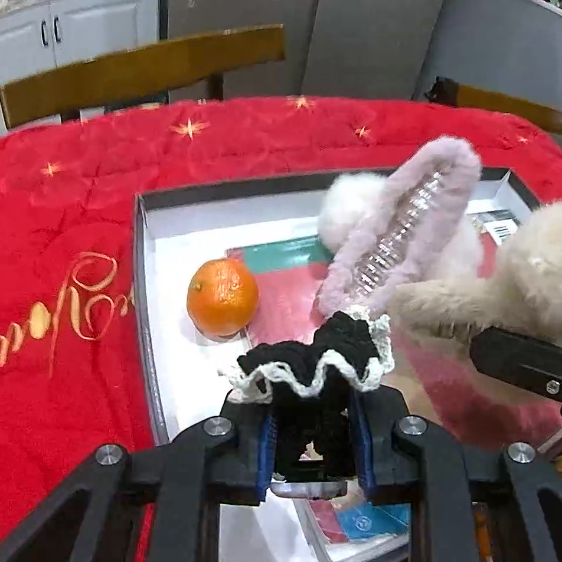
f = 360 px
Q: open gripper how much for the orange? [centimetres]
A: about 3.5 cm
Q: Q: distance between the orange @ (223, 288) and the pink fluffy clip @ (394, 245)? [centimetres]
A: about 9.1 cm
